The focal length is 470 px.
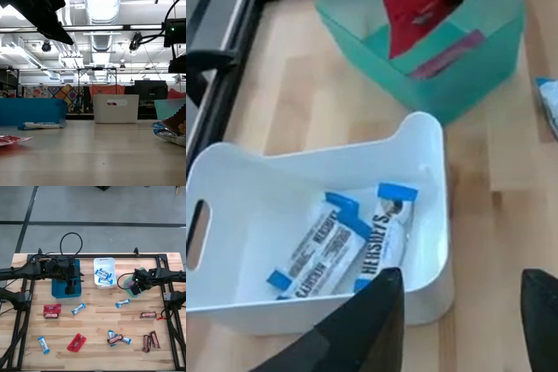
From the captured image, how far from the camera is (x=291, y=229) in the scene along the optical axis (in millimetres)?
407

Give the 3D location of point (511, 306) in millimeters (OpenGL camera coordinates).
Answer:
(99, -86, -320)

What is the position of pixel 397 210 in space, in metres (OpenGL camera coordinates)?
(0.021, -0.020, -0.373)

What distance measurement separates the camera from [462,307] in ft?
1.085

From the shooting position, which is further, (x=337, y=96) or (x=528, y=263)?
(x=337, y=96)

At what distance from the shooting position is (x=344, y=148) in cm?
37.2

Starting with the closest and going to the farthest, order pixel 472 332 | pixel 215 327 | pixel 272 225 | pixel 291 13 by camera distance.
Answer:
pixel 472 332, pixel 215 327, pixel 272 225, pixel 291 13

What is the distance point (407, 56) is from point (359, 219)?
210mm

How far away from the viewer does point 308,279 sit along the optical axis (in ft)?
1.186

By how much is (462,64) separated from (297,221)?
19.3 centimetres

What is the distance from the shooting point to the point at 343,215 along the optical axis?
379mm

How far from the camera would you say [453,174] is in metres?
0.399

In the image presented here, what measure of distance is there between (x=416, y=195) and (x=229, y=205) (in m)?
0.153

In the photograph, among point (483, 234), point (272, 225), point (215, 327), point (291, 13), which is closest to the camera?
point (483, 234)

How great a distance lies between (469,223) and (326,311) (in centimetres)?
13.8

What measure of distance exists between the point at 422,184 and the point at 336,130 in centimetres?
12.5

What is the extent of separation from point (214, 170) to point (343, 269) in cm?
12.8

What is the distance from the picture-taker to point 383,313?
7.9 centimetres

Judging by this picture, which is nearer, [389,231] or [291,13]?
[389,231]

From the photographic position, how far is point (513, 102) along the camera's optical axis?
424 millimetres

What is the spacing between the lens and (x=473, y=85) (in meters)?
0.416

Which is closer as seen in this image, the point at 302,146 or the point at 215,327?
the point at 215,327

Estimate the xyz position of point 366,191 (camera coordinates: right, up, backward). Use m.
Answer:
(-0.004, -0.005, -0.402)
